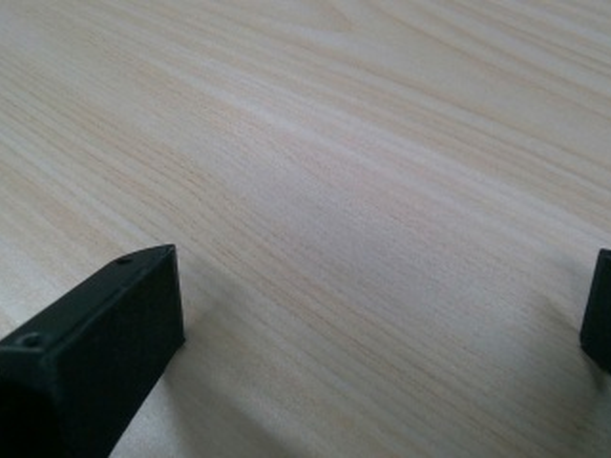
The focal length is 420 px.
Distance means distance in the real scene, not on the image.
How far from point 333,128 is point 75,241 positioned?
0.252 feet

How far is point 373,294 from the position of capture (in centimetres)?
10.0

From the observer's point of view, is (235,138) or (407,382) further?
(235,138)

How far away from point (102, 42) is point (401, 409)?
150mm

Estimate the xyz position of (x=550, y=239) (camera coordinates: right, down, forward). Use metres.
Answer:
(0.064, 0.003, 0.103)

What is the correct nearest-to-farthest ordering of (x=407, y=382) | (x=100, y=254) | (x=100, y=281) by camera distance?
(x=100, y=281) < (x=407, y=382) < (x=100, y=254)

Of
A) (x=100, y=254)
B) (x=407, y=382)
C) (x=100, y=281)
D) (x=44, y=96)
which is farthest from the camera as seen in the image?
(x=44, y=96)

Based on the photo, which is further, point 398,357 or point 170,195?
point 170,195

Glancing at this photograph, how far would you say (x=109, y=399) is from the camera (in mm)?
63

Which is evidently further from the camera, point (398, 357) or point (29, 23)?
point (29, 23)

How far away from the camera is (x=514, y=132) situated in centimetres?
11.9

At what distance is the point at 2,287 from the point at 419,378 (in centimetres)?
10.3

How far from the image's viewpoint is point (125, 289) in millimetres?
67

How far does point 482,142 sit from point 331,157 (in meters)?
0.045

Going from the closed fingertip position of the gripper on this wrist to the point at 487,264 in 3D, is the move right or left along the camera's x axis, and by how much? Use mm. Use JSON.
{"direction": "right", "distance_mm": 28}

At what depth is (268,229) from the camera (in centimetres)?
11.0

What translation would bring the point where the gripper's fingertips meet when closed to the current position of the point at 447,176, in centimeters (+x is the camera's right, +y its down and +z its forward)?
(2.2, -2.3, 0.2)

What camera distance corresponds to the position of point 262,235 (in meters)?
0.110

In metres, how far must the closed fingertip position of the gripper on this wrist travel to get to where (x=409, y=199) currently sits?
0.020

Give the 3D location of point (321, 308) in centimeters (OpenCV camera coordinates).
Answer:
(0.4, 1.9, 9.9)

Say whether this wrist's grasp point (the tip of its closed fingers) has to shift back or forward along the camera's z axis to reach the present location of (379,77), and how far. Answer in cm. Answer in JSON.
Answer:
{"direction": "forward", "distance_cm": 2.2}

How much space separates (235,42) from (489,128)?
8.9cm

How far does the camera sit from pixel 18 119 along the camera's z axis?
0.440ft

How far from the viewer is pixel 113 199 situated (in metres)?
0.118

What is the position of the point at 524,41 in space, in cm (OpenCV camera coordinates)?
(7.6, -6.5, 13.7)

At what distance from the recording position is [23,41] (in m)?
0.151

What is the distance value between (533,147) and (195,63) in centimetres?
11.0
